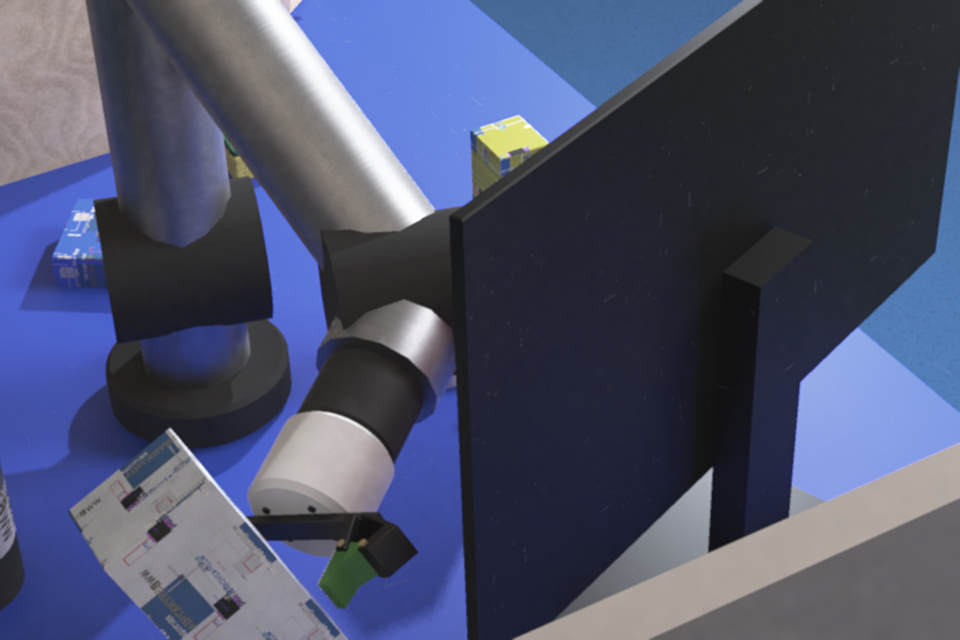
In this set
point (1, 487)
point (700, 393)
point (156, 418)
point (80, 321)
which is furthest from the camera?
point (80, 321)

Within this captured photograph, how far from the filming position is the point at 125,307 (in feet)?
4.685

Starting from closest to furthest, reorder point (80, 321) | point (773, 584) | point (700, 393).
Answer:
point (773, 584) → point (700, 393) → point (80, 321)

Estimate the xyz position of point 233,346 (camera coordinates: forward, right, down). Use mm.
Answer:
(1497, -175, 19)

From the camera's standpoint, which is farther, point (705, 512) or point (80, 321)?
point (80, 321)

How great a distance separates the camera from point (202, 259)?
1430mm

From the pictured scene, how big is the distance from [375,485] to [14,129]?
70.5cm

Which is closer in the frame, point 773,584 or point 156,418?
point 773,584

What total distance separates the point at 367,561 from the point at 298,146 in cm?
27.8

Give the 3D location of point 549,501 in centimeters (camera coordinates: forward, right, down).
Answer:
(112.0, 3.7, 9.7)

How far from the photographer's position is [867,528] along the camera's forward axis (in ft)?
2.069

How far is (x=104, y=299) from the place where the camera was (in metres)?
1.645

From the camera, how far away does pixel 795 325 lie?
122.9 cm

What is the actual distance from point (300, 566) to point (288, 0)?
0.744 meters

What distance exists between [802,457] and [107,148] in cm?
68.5

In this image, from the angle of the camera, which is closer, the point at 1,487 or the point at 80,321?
the point at 1,487

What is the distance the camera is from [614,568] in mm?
1380

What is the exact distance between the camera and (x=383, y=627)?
1.357 meters

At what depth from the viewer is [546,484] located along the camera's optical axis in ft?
3.642

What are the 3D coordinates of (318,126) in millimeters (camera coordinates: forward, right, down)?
(1269, -97, -117)

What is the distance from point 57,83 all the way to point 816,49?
79.0cm

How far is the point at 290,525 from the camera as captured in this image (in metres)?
1.175

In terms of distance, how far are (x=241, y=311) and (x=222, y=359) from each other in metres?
0.052
